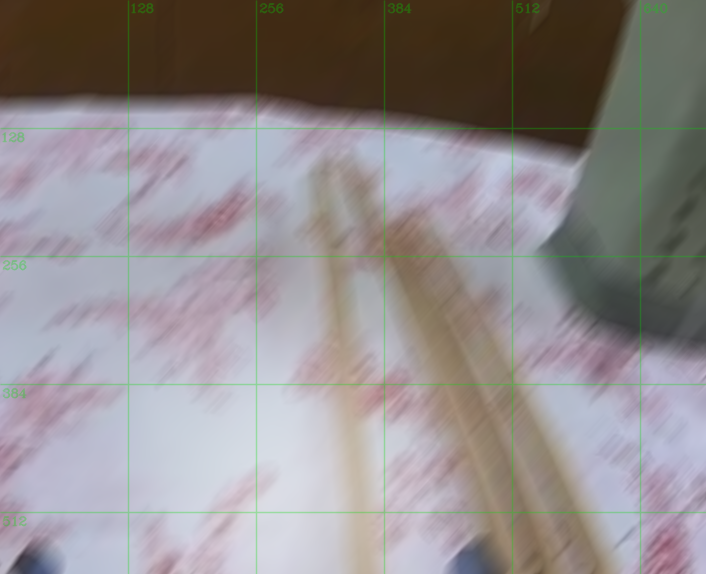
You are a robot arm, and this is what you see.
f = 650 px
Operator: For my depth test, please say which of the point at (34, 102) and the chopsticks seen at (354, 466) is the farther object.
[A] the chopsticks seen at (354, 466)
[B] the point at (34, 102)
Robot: [B]
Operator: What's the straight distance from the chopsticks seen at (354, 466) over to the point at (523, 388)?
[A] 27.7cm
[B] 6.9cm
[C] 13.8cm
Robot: [B]
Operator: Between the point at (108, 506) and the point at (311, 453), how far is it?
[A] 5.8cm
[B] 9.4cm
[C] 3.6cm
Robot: [A]
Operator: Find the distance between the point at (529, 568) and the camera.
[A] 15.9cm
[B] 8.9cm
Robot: [A]
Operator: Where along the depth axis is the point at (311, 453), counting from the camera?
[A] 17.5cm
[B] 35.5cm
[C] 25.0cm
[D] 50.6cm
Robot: [A]
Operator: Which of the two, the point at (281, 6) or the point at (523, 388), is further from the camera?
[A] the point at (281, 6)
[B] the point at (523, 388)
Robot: [A]
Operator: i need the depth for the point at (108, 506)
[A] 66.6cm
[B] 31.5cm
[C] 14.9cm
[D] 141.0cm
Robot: [C]
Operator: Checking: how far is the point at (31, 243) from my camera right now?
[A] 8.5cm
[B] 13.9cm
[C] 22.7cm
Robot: [C]
